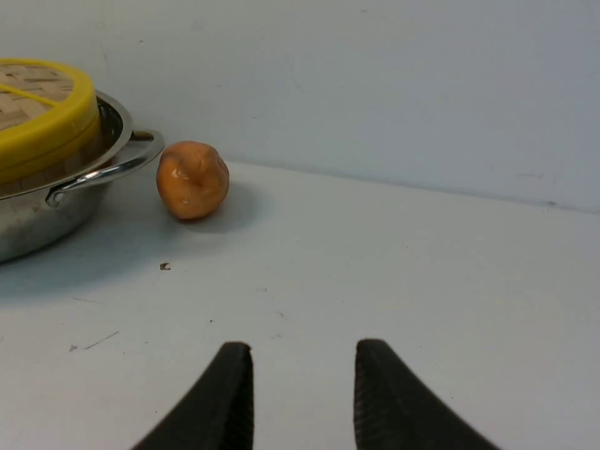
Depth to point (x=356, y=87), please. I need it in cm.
I'd estimate 53.8cm.
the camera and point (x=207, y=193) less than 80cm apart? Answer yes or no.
yes
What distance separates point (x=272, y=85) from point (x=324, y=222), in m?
About 0.155m, straight-line.
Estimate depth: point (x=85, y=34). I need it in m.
It's 0.568m away.
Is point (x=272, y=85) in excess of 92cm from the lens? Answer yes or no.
no
